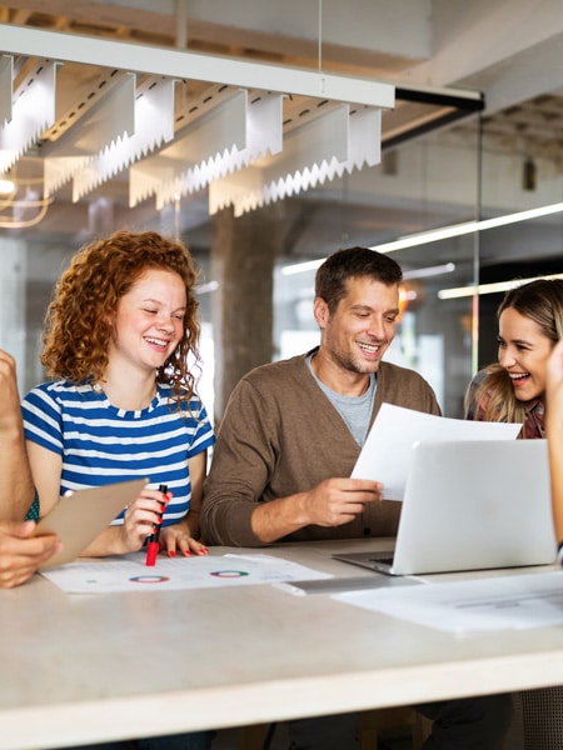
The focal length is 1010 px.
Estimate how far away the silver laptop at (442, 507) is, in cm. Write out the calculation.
Endpoints: (352, 555), (555, 538)
True span ≈ 35.7 cm
Span in the image = √((555 − 352)² + (555 − 538)²) = 204 px
Distance = focal length × true span ÷ span in the image = 1010 × 35.7 ÷ 204 = 176.8 cm
